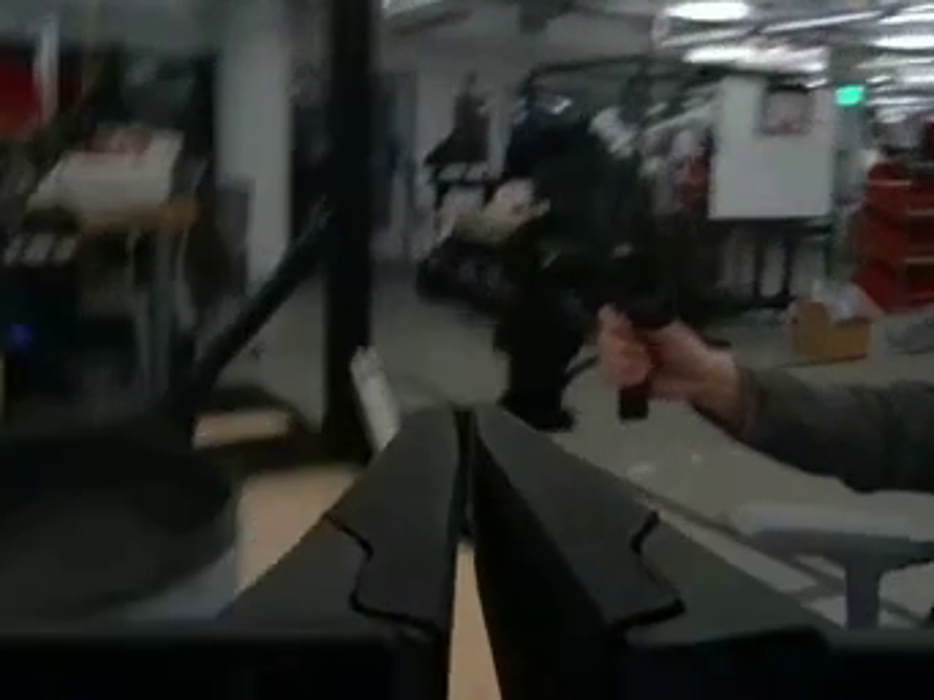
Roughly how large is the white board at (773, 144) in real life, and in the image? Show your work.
True size ≈ 75.8 cm
Opposite edges: (770, 219), (777, 88)
Apparent size = √((777 - 770)² + (219 - 88)²) = 131 px
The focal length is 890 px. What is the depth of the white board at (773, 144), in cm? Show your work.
Distance from the camera = focal length · true size / apparent size = 890 · 75.8 / 131 = 515.0 cm
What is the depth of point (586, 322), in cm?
92.3
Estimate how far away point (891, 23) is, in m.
5.216
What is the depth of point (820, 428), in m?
0.839
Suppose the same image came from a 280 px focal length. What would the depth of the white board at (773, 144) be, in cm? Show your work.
Distance from the camera = focal length · true size / apparent size = 280 · 75.8 / 131 = 162.0 cm
